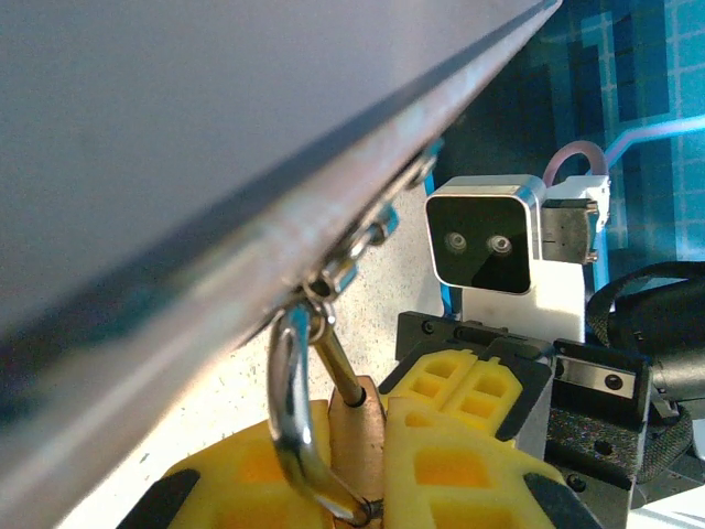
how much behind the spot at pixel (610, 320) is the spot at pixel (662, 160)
Just about 0.31 metres.
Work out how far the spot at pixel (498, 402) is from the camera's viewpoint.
It's about 0.14 metres away.
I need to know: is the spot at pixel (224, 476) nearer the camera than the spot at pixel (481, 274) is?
Yes
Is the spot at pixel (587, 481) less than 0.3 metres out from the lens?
Yes
